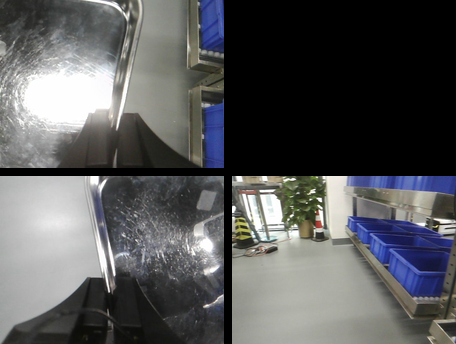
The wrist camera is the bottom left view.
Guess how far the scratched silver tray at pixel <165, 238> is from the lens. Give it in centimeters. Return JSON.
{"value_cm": 17}

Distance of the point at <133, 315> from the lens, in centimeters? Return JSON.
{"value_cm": 8}

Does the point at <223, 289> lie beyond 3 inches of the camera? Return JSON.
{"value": true}

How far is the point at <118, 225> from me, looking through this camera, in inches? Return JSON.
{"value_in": 6}

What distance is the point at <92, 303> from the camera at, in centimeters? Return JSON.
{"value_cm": 9}

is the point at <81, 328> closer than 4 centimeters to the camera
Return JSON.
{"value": false}

